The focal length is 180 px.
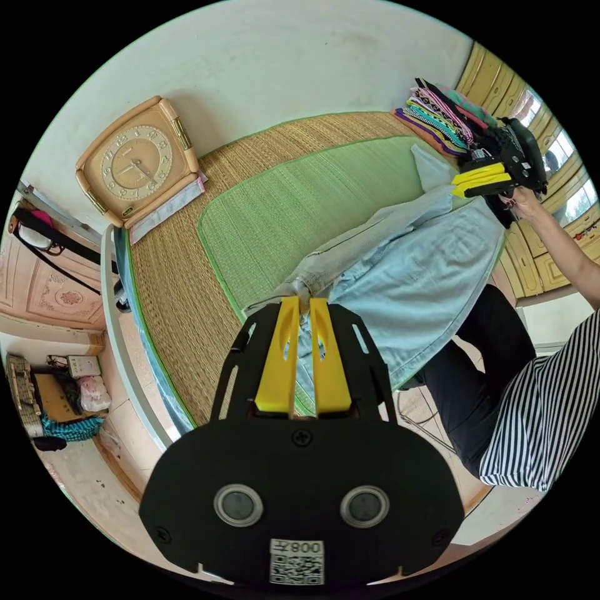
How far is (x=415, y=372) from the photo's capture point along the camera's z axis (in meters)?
0.35

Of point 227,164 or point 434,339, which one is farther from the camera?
point 227,164

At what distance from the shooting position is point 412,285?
39.3cm

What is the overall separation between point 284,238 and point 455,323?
50.8 cm

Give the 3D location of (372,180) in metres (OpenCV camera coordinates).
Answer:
(0.224, -0.404, 0.459)

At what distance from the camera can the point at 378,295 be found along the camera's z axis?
384mm

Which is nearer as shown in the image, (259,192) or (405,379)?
(405,379)

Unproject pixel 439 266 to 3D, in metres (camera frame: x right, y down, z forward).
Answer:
(0.390, -0.112, 0.409)

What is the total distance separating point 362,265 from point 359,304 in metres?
0.09

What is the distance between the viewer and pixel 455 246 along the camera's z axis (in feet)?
1.41

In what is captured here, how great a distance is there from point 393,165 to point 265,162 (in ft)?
1.52

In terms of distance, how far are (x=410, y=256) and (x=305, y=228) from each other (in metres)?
0.28

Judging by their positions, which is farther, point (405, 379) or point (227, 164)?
point (227, 164)

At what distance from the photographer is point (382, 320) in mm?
375

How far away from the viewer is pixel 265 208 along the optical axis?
0.44 meters

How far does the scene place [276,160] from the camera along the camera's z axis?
1.539 ft

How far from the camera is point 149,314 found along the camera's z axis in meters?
0.38

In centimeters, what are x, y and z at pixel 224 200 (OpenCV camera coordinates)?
(-23.5, -31.3, 44.0)

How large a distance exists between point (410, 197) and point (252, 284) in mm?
569

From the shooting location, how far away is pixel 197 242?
1.374 feet

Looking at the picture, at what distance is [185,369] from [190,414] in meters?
0.12
